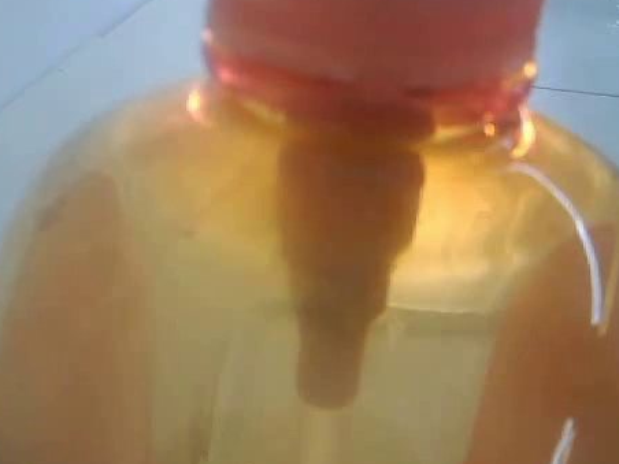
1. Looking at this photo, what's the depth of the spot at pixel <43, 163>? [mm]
486 millimeters
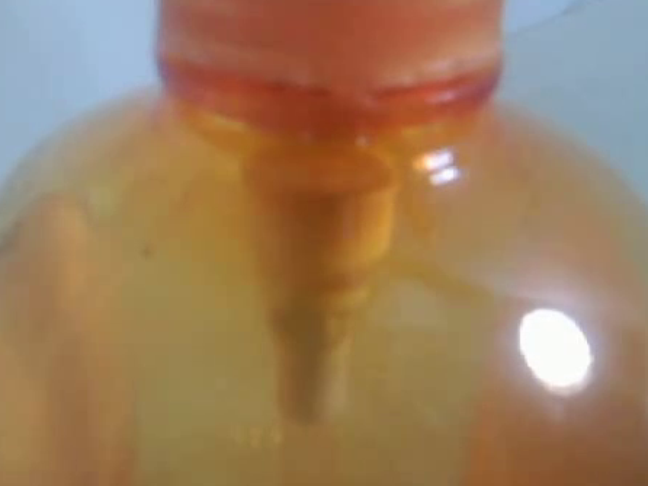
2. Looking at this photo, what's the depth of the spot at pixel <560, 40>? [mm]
480 millimeters
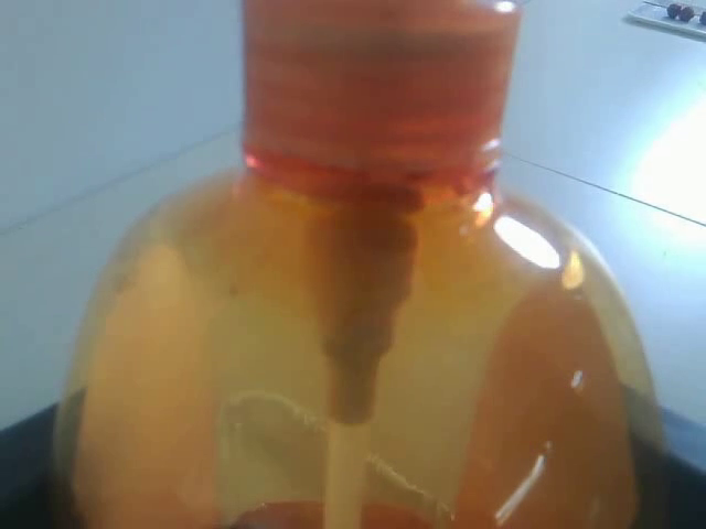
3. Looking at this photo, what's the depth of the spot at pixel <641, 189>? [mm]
473 millimeters
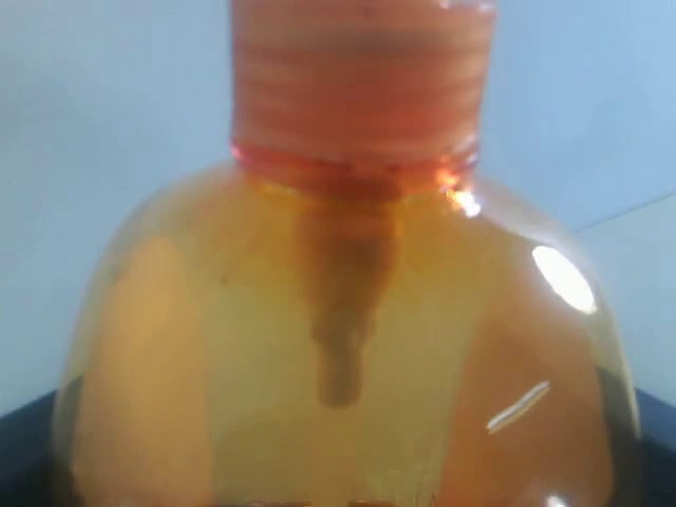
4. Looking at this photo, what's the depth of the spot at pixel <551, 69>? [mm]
676 millimeters
